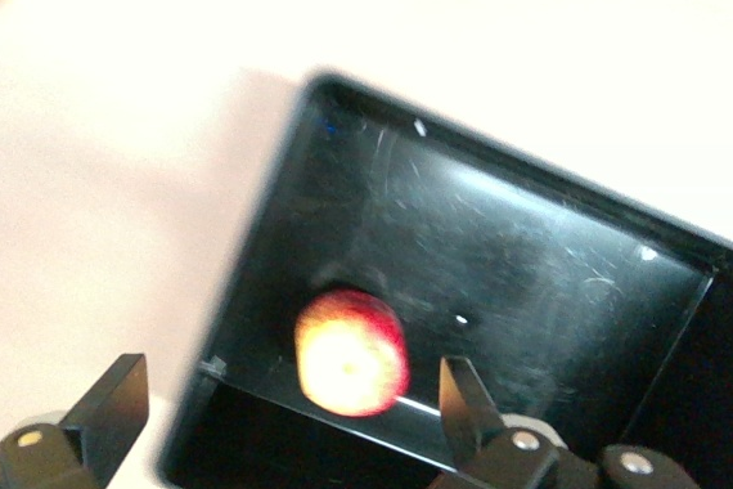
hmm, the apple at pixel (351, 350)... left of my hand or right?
Right, judging by the image.
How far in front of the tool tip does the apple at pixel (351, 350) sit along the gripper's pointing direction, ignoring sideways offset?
Roughly 125 millimetres ahead of the tips.
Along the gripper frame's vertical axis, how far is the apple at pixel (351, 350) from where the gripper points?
You'd move 40 millimetres down.
